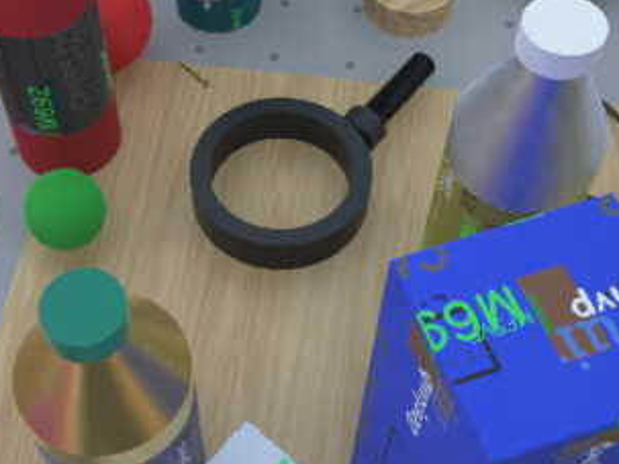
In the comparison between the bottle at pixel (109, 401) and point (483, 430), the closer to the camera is point (483, 430).
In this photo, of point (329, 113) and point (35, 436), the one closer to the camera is point (35, 436).
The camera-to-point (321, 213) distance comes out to 22.1 inches.
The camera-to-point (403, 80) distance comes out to 23.2 inches.
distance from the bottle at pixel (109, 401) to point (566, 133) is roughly 7.8 inches
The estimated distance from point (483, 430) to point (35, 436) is 6.5 inches.
